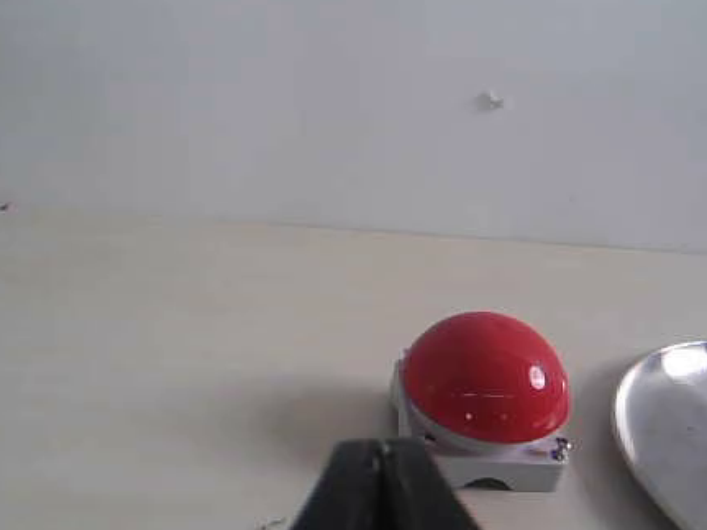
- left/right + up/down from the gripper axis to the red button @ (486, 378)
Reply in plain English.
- It's 5.5 centimetres right and 10.9 centimetres down in the gripper's frame.
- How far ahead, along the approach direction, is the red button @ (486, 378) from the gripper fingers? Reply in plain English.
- 25.0 centimetres or so.
